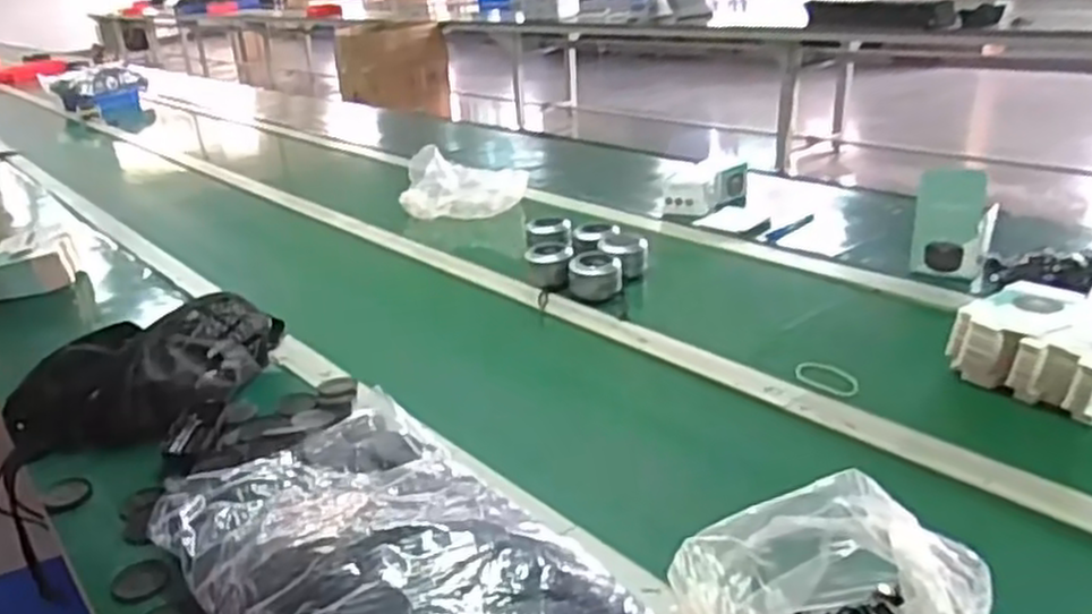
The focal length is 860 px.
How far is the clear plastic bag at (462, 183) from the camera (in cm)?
174.1
